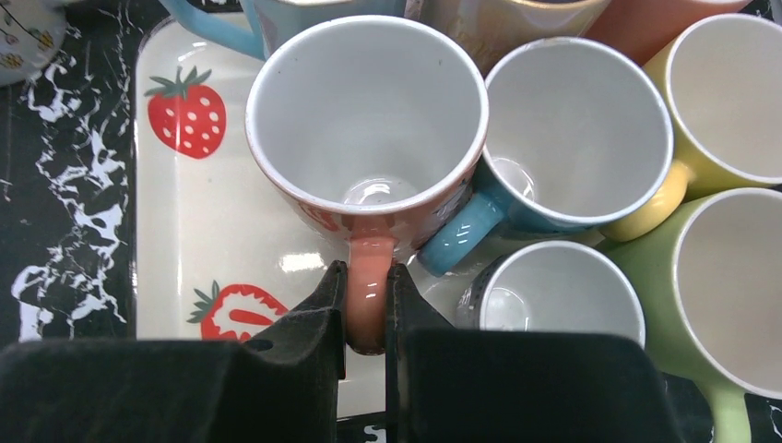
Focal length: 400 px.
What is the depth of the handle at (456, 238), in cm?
16.8
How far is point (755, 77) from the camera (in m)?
0.19
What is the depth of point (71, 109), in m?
0.25
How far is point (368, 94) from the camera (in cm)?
17.0
